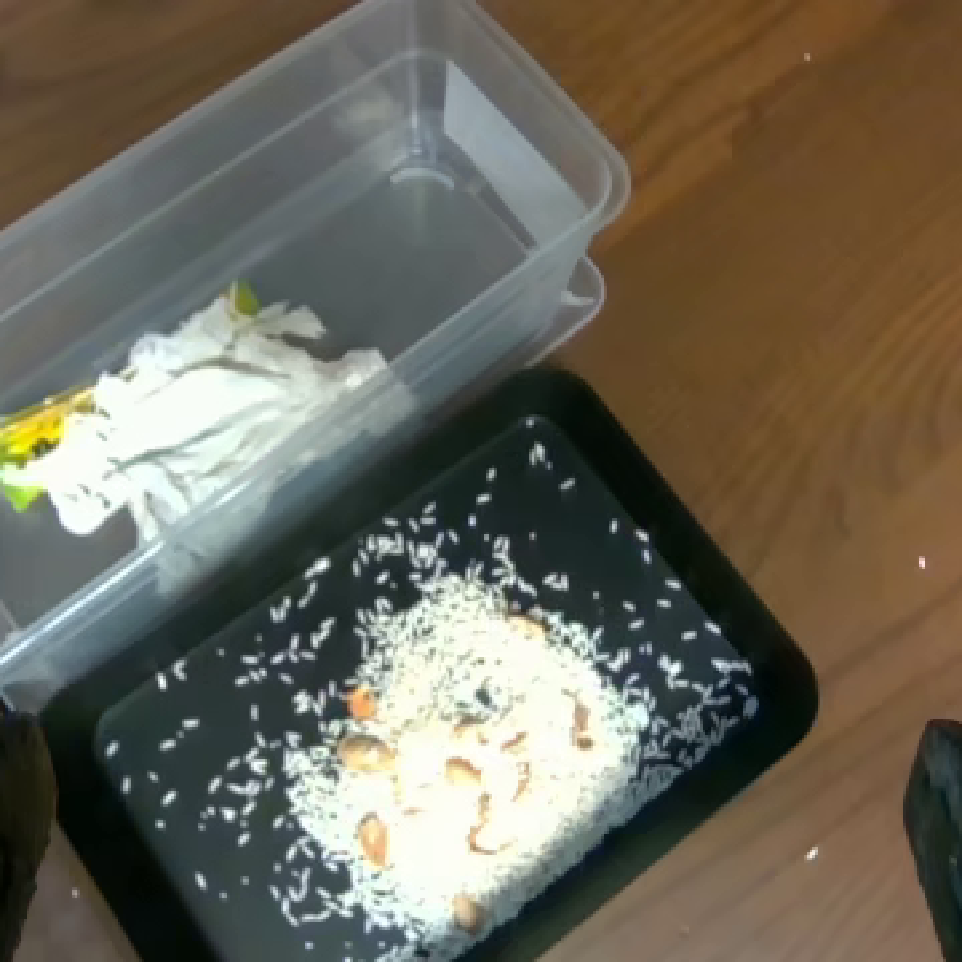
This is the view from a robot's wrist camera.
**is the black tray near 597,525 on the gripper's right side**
Yes

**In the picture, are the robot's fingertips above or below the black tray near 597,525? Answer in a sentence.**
In the picture, the robot's fingertips are below the black tray near 597,525.

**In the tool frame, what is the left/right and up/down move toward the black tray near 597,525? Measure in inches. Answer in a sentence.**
To center the black tray near 597,525 on the tool axis, the gripper moves 2.3in right and 4.5in down.

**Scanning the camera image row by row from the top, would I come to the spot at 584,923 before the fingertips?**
No.

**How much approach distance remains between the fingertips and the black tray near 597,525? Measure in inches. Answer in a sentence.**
The axial distance from the jaws to the black tray near 597,525 is 11.1in.

